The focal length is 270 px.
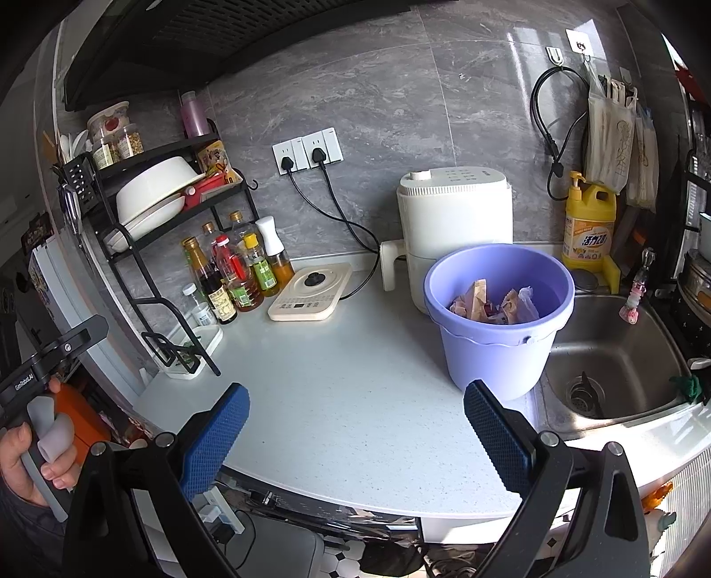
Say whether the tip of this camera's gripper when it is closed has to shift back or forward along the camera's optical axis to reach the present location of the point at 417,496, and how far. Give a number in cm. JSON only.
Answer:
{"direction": "forward", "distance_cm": 13.5}

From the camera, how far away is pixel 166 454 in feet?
0.183

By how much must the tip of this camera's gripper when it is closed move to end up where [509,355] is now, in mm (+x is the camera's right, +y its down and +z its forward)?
(164, 18, 128)

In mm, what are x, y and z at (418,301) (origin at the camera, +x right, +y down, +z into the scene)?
(122, -6, 524)

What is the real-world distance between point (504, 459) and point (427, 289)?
268 mm

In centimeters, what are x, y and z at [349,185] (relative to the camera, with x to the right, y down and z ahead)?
(-1.4, -29.3, 62.8)

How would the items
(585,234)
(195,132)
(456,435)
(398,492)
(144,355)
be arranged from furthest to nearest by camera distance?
(144,355), (195,132), (585,234), (456,435), (398,492)

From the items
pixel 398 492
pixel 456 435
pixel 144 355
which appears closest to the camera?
pixel 398 492

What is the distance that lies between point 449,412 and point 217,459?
0.346 metres

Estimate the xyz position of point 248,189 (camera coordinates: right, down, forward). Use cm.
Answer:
(-29.8, -31.9, 67.2)

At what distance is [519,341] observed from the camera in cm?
23.1

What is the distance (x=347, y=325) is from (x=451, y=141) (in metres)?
0.470

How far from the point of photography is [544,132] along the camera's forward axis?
15.86 inches

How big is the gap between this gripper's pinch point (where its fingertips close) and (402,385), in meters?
0.307

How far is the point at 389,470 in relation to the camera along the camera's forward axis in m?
0.303

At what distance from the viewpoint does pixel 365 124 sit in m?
0.525

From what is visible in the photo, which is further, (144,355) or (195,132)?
(144,355)

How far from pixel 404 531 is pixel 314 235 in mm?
805

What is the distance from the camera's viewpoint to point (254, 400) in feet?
1.479

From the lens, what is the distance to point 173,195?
42.8 cm

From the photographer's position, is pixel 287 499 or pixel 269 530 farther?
pixel 269 530

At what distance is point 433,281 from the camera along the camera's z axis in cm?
35.0

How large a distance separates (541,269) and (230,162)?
0.790 metres

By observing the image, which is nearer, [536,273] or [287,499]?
[536,273]

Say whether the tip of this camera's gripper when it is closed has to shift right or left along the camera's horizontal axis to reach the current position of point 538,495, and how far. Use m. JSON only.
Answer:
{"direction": "right", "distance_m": 0.042}

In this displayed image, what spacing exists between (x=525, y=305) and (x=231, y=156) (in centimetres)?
78.5

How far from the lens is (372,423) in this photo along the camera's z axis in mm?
369
